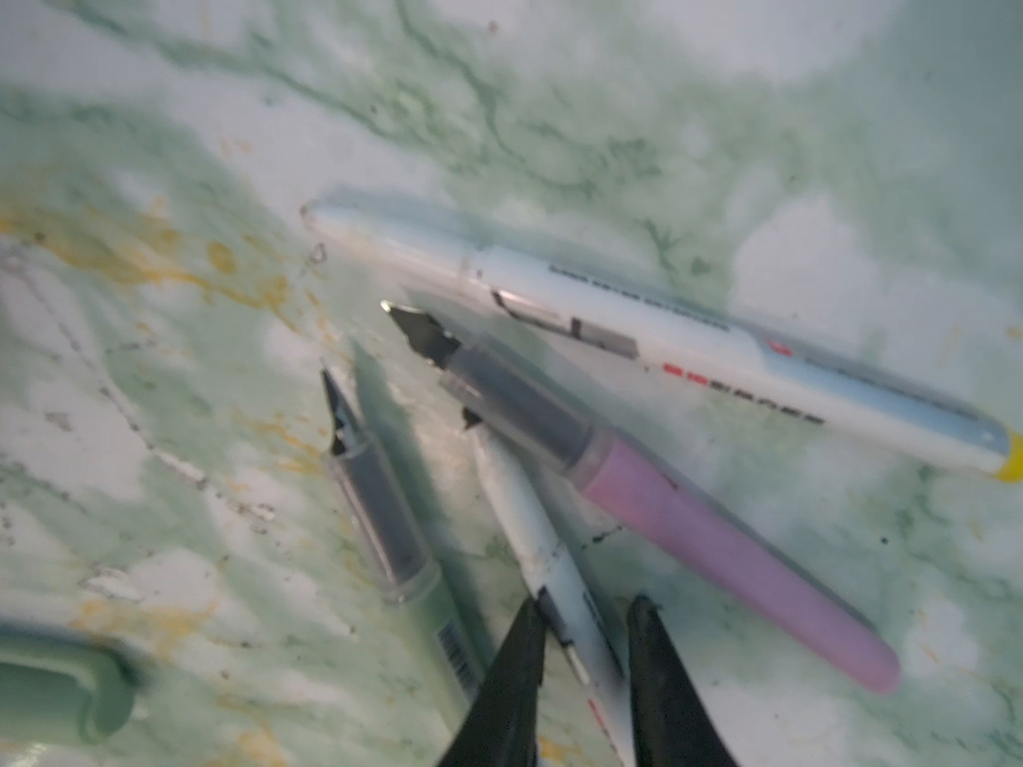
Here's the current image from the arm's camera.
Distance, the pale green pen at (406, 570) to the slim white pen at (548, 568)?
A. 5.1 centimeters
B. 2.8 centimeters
B. 2.8 centimeters
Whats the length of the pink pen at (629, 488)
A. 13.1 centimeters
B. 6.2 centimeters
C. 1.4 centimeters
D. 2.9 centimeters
A. 13.1 centimeters
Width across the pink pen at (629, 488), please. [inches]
0.5 inches
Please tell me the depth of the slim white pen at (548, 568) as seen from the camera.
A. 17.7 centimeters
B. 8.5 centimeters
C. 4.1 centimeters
B. 8.5 centimeters
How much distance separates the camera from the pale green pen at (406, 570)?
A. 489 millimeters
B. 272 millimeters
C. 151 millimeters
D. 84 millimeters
D. 84 millimeters
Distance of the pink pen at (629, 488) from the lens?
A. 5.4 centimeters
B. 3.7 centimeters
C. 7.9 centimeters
C. 7.9 centimeters
